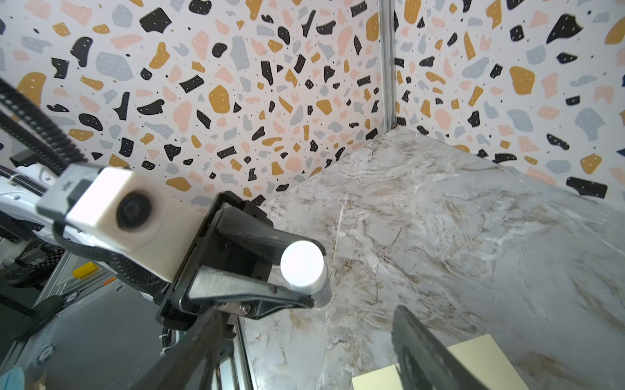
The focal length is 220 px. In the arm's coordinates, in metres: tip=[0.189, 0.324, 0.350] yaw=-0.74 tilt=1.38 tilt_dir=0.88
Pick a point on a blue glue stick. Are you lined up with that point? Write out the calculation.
Blue glue stick: at (301, 265)
Spot straight below the gripper: below the image
Gap right in the image ≈ -0.003 m
Gap up in the image ≈ 0.028 m
Image right, in the arm's axes = (cos(yaw), sin(yaw)) = (cos(-0.74), sin(-0.74)) = (0.738, -0.674)
Image up, in the arm's axes = (-sin(yaw), cos(yaw)) = (0.674, 0.738)
Move = gap right × image right + gap up × image up = -0.003 × (0.738, -0.674) + 0.028 × (0.674, 0.738) = (0.017, 0.023) m
Target = tip + move = (0.189, 0.324) + (0.017, 0.023) = (0.206, 0.347) m
Distance to move = √(0.017² + 0.023²) = 0.029 m
Lined up (within 0.02 m)? 0.029 ≥ 0.02, so no
